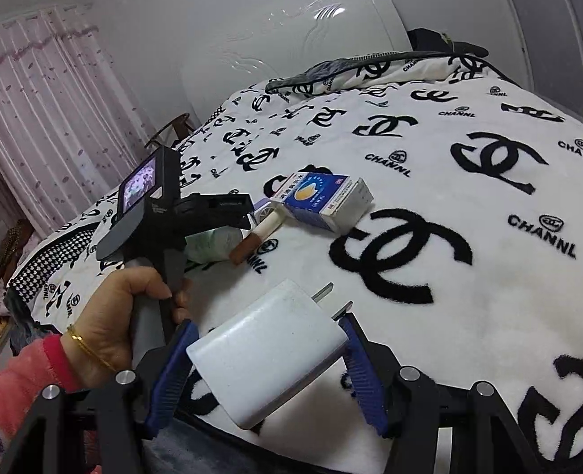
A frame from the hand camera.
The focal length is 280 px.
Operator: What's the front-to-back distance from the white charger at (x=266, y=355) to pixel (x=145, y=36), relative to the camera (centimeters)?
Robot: 161.5 centimeters
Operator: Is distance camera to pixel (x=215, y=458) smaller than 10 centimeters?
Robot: No
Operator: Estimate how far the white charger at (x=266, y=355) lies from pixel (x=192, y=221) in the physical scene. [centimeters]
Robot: 17.2 centimeters
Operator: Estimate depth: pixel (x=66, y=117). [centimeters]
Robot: 142.0 centimeters
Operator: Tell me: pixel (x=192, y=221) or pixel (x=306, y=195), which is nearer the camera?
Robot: Pixel (x=192, y=221)
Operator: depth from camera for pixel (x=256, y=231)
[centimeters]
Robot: 31.8 centimeters
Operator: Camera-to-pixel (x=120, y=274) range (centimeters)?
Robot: 17.9 centimeters
